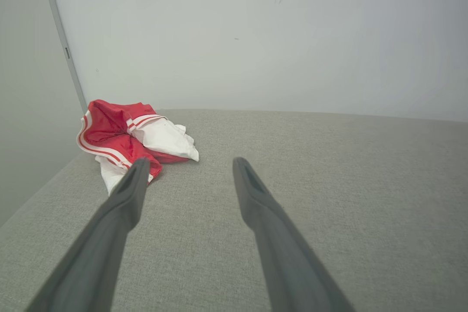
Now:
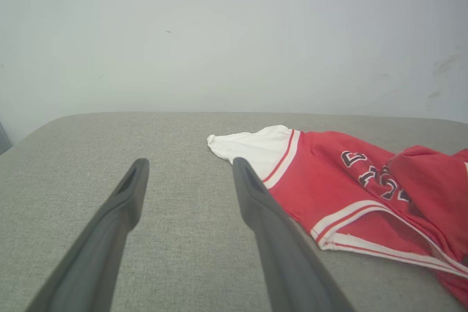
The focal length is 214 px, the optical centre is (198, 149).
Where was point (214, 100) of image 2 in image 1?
[275, 101]
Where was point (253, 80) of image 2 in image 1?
[316, 83]
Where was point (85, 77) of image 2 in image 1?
[161, 80]
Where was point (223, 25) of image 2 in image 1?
[288, 30]
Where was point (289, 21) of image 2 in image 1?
[358, 23]
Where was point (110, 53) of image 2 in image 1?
[184, 59]
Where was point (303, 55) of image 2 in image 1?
[372, 57]
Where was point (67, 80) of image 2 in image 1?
[145, 82]
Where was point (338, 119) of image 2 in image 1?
[408, 121]
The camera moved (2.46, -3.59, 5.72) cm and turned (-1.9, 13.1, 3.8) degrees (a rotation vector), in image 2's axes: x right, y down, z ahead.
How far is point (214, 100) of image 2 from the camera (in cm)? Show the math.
Same point in image 1: (275, 101)
Lens distortion: small
Corrected for the turn = (275, 101) rotated by (1.9, -13.1, -3.8) degrees = (220, 93)
Shift in y = 93 - 100 = -7 px, too small to triangulate
Estimated depth ≈ 67.0 cm
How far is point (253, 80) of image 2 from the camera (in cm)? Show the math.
Same point in image 1: (316, 83)
Lens distortion: small
Corrected for the turn = (316, 83) rotated by (1.9, -13.1, -3.8) degrees = (255, 76)
Shift in y = 76 - 80 = -4 px, too small to triangulate
Estimated depth ≈ 63.8 cm
